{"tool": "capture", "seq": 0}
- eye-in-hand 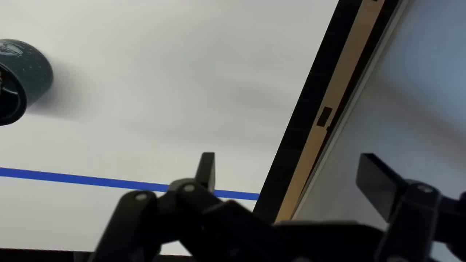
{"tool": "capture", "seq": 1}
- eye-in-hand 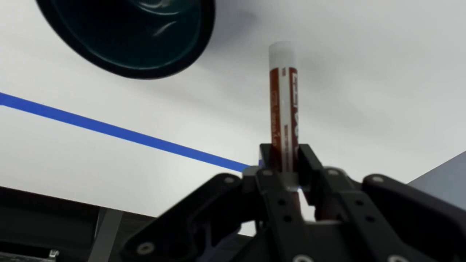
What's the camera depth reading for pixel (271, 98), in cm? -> 17.2 centimetres.
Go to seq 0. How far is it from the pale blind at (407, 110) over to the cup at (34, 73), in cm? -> 130.6 centimetres.
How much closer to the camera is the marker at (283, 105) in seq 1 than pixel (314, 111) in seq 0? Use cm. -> 148.4 centimetres.
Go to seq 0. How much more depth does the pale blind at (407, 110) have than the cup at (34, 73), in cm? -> 78.2 centimetres.
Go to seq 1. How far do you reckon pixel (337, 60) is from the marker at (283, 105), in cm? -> 15.2 centimetres.
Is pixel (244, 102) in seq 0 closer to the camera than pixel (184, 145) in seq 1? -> Nope.
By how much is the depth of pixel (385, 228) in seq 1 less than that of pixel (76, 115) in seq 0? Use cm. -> 40.0 centimetres.
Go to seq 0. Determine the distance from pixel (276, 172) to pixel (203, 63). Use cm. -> 151.4 centimetres.
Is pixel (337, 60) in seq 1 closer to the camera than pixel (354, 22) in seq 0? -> Yep.
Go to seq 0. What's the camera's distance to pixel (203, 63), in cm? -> 45.6 centimetres.
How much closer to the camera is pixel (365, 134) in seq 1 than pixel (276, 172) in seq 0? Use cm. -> 150.9 centimetres.
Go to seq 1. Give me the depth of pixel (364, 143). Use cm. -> 38.0 centimetres.
